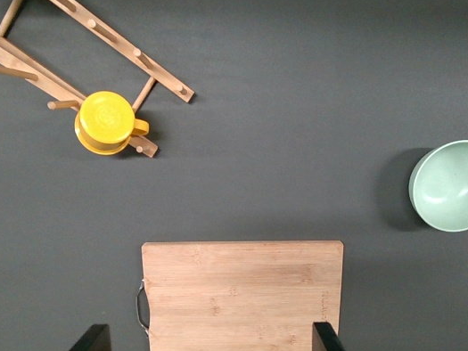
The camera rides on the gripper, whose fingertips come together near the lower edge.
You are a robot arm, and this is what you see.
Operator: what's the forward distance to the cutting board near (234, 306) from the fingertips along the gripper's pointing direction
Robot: 16.4 inches
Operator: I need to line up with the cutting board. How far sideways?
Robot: 0.4 inches right
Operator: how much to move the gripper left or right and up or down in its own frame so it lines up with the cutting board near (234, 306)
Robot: 0.4 inches right, 5.2 inches down
